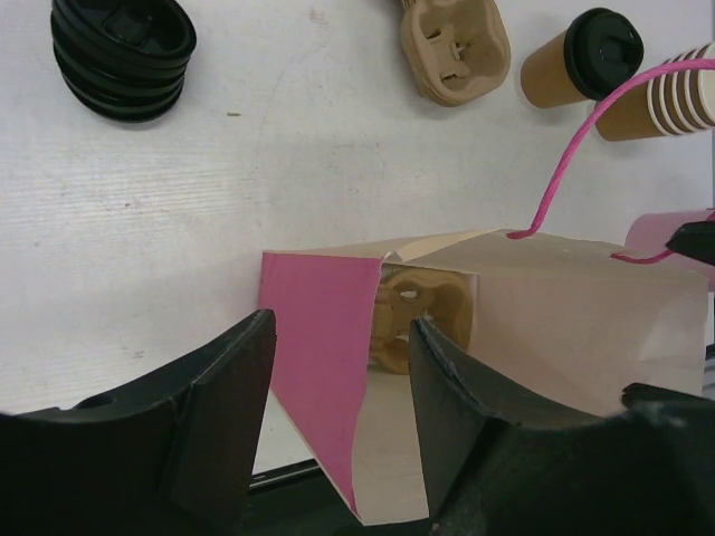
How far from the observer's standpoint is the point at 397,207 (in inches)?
18.48

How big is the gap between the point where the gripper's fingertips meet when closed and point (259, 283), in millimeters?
282

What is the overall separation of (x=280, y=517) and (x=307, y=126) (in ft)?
1.284

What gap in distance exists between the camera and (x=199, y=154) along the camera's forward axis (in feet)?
1.288

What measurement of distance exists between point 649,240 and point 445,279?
331 mm

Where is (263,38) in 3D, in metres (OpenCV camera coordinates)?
(-0.086, -0.219, 0.406)

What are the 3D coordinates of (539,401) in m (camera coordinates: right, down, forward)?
(0.033, 0.023, 0.078)

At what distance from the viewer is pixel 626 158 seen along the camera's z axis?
59.3 cm

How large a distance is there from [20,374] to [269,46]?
1.170 ft

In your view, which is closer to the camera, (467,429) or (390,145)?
(467,429)

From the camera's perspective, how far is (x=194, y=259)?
1.302 ft

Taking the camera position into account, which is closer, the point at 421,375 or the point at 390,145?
the point at 421,375

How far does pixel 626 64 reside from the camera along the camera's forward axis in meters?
0.438

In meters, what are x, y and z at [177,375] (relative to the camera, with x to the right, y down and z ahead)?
(-0.036, 0.021, 0.089)

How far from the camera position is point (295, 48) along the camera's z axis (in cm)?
41.8

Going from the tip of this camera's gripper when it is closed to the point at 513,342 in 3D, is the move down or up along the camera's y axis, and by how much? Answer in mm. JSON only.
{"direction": "down", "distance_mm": 46}

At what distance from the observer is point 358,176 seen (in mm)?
451

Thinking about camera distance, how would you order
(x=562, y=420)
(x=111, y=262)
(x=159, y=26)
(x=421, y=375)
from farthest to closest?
(x=111, y=262), (x=159, y=26), (x=421, y=375), (x=562, y=420)

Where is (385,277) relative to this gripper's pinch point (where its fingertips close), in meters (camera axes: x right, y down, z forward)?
(0.035, -0.013, 0.280)

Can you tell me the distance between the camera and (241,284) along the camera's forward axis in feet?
1.356

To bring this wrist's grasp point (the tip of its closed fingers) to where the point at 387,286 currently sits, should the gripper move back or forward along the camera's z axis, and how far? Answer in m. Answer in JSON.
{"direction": "forward", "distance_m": 0.274}

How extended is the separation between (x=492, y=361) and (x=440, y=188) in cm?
19.4

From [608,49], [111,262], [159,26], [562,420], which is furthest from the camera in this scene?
[608,49]

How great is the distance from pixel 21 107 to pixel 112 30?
0.346 ft

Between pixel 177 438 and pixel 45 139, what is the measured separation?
1.240 feet

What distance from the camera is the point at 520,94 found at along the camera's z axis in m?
0.519

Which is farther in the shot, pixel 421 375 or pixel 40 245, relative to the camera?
pixel 40 245
